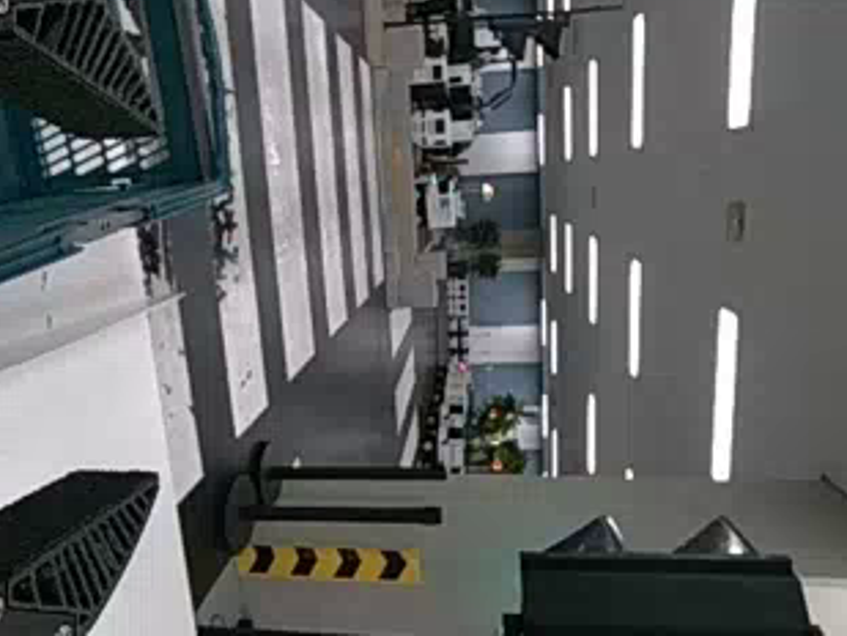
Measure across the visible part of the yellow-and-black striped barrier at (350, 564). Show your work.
Physical size ≈ 77.1 cm
Edge pixels: (239, 562), (420, 566)
Apparent size = sqrt((420 - 239)^2 + (566 - 562)^2) = 181 px
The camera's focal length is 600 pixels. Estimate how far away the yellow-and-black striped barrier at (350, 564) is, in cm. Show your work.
Depth = focal length * physical size / apparent size = 600 * 77.1 / 181 = 255.6 cm
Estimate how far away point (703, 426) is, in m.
4.339
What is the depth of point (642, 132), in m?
5.731
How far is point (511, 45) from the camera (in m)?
5.970
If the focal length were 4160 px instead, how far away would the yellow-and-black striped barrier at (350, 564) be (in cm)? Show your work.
Depth = focal length * physical size / apparent size = 4160 * 77.1 / 181 = 1772.0 cm
